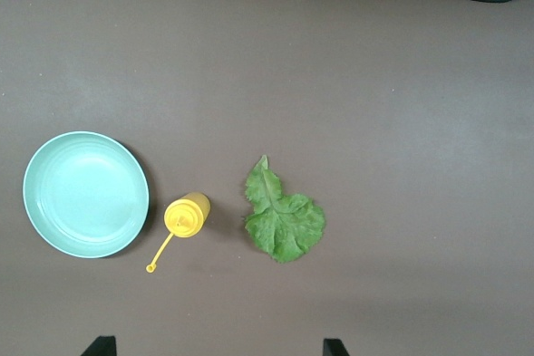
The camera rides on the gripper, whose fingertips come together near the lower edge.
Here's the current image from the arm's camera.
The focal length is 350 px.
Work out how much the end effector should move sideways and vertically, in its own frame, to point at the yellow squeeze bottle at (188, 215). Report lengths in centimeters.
Go 5.6 cm left and 3.4 cm up.

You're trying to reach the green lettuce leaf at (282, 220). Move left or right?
Hmm, right.

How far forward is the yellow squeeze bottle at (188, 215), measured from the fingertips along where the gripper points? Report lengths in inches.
About 10.3 in along the axis.

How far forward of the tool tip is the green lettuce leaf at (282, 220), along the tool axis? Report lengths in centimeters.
39.9 cm or so.

